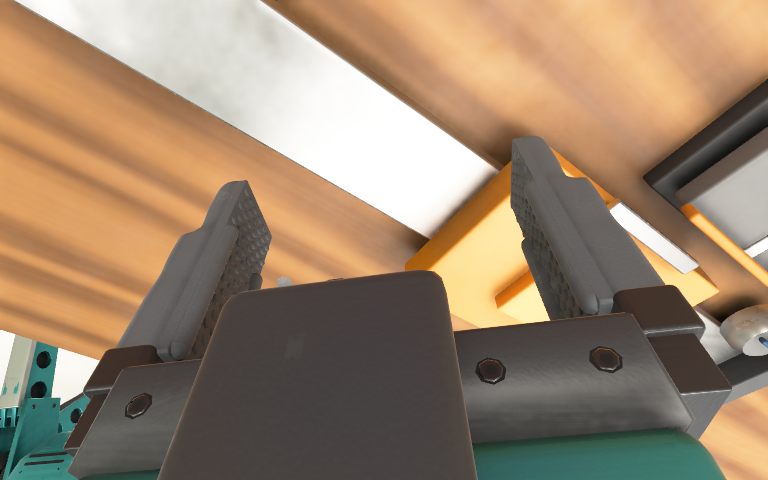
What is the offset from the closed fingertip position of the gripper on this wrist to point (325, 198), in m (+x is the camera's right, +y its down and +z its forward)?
(-0.037, -0.009, 0.114)

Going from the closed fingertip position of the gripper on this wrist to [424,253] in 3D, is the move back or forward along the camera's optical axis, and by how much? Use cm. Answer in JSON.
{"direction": "forward", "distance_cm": 11.6}

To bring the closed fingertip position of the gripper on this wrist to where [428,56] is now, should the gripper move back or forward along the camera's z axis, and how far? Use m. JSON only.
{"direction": "forward", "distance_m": 0.058}

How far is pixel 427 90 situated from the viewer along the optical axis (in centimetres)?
22.7

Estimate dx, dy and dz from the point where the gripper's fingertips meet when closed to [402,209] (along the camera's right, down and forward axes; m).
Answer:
(0.012, -0.001, 0.104)

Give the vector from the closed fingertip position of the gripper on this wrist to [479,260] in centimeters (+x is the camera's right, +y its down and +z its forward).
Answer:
(5.9, 3.1, 9.7)

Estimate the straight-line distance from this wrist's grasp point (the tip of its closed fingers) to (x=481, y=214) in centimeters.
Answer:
9.9

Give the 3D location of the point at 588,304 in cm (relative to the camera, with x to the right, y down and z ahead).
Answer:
(4.3, 1.4, 8.8)

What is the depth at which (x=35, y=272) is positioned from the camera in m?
0.313

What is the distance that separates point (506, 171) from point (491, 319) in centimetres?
10.9

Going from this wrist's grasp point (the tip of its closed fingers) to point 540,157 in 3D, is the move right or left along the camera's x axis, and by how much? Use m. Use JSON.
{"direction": "right", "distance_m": 0.049}

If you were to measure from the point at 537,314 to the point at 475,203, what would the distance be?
3.35 inches

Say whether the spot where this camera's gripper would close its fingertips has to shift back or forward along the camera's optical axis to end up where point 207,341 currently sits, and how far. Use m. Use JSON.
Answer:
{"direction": "back", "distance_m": 0.046}

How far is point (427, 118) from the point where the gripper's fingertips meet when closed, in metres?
0.085

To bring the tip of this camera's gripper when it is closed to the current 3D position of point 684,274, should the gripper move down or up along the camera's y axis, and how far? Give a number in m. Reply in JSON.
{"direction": "down", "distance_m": 0.039}

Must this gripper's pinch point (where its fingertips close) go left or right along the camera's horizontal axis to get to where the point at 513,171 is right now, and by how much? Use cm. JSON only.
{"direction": "right", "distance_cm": 4.7}

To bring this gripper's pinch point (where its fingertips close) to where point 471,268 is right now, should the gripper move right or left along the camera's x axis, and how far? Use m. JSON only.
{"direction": "right", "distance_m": 0.055}

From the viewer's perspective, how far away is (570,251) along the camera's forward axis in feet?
0.323

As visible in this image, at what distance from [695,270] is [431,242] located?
0.167 metres

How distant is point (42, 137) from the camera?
0.797 ft
